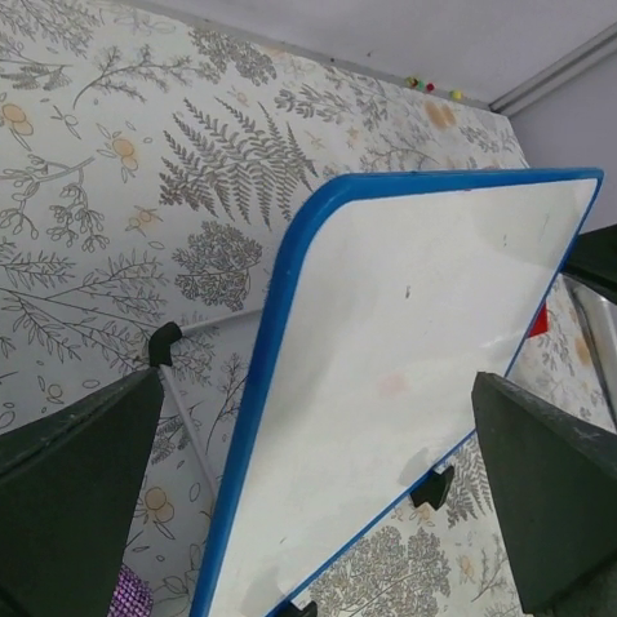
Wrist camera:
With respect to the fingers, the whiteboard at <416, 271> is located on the right.
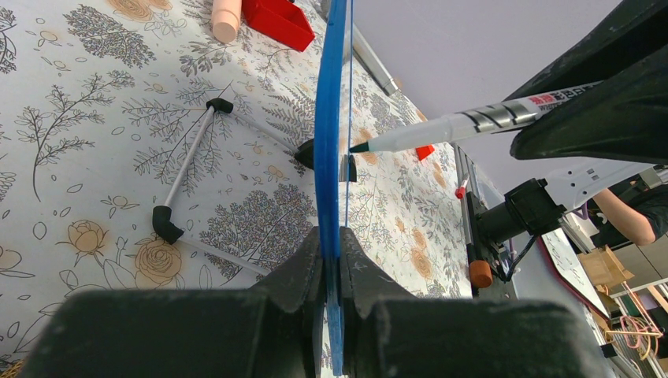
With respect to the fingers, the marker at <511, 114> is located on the right.
